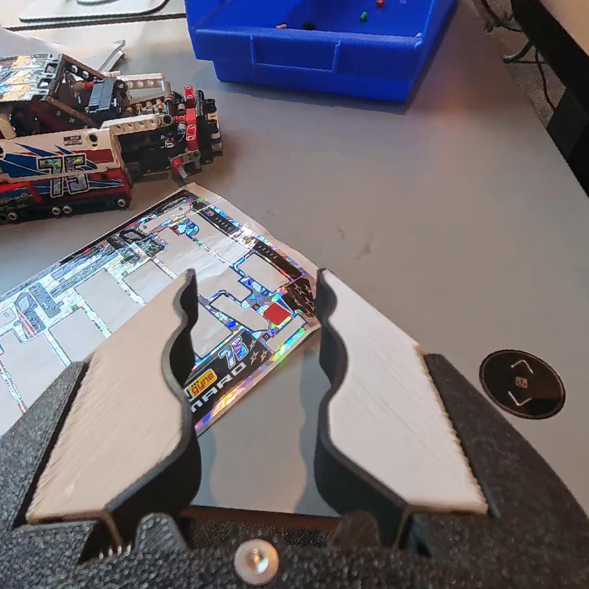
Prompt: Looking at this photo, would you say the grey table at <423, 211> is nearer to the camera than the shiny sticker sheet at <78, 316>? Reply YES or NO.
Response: NO

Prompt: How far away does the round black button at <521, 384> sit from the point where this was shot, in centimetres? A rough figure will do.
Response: about 19 centimetres

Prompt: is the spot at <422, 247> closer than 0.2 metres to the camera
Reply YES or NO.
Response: NO

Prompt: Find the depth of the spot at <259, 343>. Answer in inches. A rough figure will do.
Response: about 8 inches

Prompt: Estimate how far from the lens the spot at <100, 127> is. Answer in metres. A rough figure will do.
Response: about 0.27 metres

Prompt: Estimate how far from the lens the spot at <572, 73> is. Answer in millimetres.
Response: about 348 millimetres

